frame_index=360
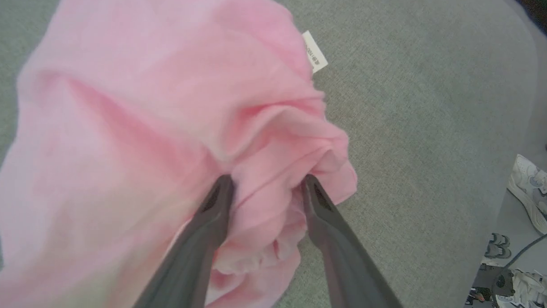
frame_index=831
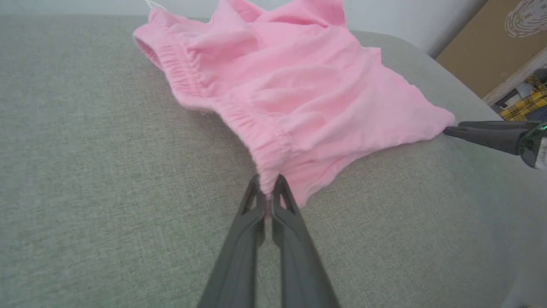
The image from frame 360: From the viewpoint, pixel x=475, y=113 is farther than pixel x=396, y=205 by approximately 5 cm.
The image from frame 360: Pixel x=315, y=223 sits 8 cm from the camera.
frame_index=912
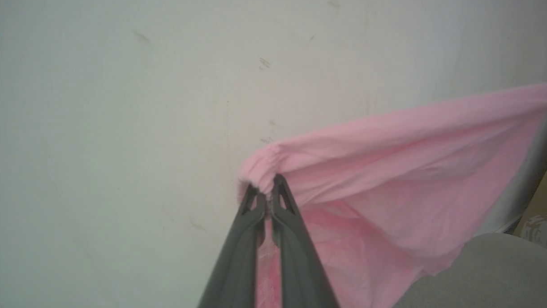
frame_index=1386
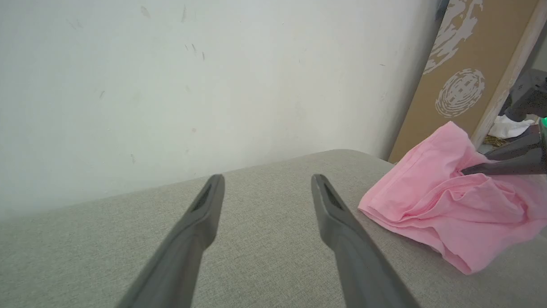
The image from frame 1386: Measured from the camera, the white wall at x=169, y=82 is 43 cm away.
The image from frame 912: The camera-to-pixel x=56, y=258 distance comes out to 25 cm.
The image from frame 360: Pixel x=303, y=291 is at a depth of 13 cm.
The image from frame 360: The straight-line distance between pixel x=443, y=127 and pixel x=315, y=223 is 18 cm.
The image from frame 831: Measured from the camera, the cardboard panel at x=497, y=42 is 78 cm away.
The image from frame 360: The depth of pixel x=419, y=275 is 15 cm.
